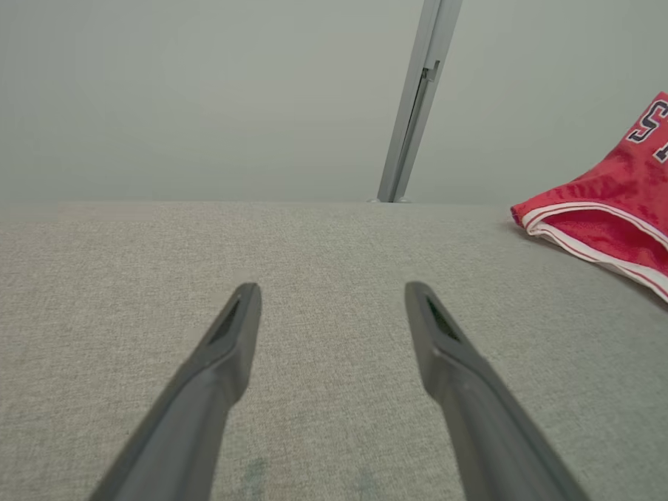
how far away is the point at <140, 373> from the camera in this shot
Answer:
179 millimetres
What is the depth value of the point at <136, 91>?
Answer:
524 millimetres
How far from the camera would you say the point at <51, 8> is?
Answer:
449 millimetres
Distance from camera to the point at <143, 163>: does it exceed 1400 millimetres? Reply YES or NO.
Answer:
NO
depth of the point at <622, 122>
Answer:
801 millimetres
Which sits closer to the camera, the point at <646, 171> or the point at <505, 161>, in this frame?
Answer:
the point at <646, 171>
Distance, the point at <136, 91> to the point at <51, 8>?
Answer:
127 millimetres
